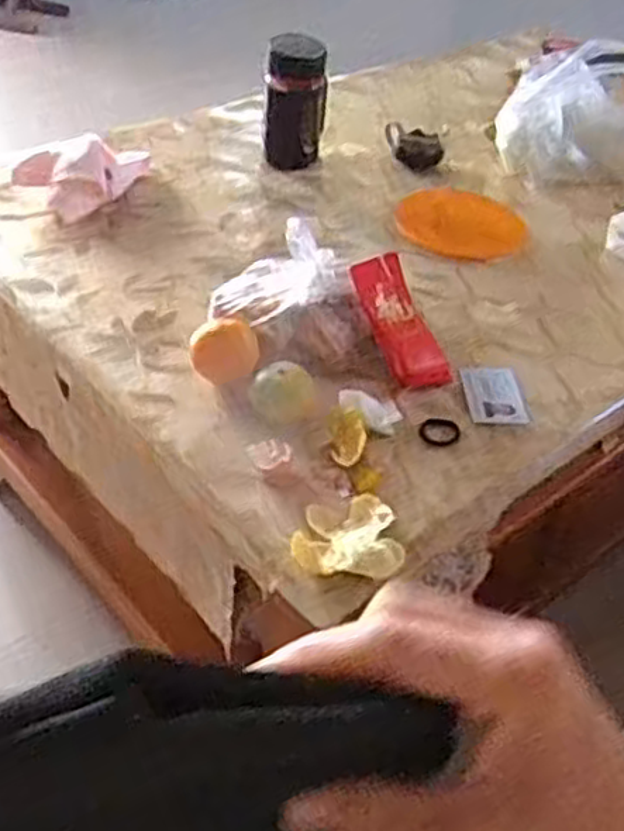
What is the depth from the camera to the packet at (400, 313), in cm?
90.9
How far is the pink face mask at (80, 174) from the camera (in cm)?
113.6
